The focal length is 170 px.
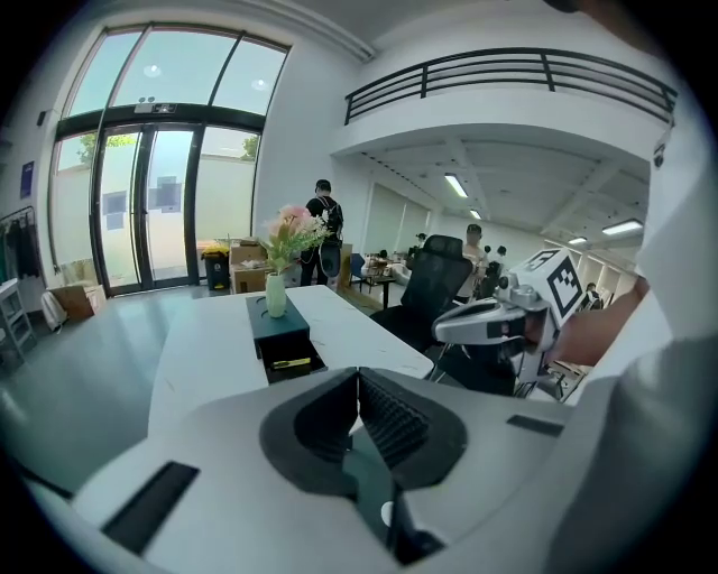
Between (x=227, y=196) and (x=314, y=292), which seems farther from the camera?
(x=227, y=196)

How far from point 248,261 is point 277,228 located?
2.12m

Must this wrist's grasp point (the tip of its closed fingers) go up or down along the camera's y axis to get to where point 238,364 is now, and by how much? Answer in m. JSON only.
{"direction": "down", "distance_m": 0.146}

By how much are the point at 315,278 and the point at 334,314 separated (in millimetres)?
1696

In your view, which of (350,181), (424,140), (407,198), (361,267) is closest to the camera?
(424,140)

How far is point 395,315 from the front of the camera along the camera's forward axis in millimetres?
1391

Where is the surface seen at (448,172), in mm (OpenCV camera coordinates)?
(1818, -2319, 2836)

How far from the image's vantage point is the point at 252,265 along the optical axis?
6.443 feet

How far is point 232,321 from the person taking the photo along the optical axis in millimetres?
500

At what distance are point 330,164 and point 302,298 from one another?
301.2cm

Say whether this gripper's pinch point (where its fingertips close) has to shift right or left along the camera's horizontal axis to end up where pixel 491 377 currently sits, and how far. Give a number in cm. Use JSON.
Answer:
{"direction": "right", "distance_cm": 79.7}

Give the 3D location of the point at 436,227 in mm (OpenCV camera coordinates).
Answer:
(2685, -2021, 5358)

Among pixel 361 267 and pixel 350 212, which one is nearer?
pixel 350 212

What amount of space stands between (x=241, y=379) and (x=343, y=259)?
3.35 metres

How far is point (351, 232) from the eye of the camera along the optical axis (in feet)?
11.82

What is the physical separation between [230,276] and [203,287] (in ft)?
2.17

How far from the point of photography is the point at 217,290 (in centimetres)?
208.8

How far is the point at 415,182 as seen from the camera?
408.1cm

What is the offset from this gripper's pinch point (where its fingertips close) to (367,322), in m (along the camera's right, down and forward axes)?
(0.026, 0.092, 0.548)

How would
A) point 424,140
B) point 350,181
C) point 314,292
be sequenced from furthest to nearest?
point 350,181, point 424,140, point 314,292

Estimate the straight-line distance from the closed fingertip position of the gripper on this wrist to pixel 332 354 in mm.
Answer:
387

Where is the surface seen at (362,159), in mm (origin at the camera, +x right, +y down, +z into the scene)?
(85, -2646, 3073)

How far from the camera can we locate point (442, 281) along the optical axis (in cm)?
130.0

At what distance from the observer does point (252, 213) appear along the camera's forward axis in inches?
91.81

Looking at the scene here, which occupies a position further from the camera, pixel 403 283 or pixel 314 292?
pixel 403 283

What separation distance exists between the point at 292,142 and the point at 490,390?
3.70 metres

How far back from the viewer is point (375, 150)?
2.75 m
